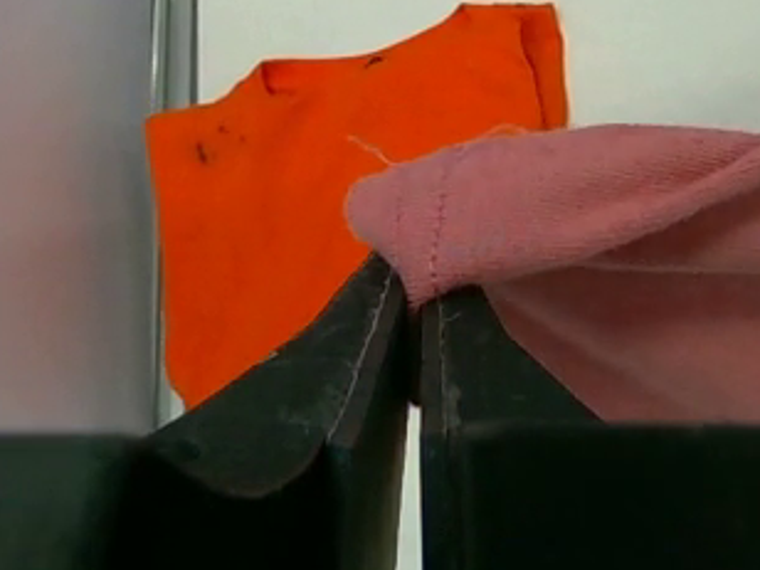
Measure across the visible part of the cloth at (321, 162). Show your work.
Real span ≈ 28.6 cm
Endpoints: (163, 268), (551, 9)
Apparent span = √((551 - 163)² + (268 - 9)²) = 467 px
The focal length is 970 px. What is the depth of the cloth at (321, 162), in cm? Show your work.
Depth = focal length · real span / apparent span = 970 · 28.6 / 467 = 59.4 cm
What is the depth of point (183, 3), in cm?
70.1
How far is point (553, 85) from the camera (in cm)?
58.0
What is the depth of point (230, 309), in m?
0.57
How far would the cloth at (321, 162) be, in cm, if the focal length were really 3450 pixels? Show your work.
Depth = focal length · real span / apparent span = 3450 · 28.6 / 467 = 211.3 cm
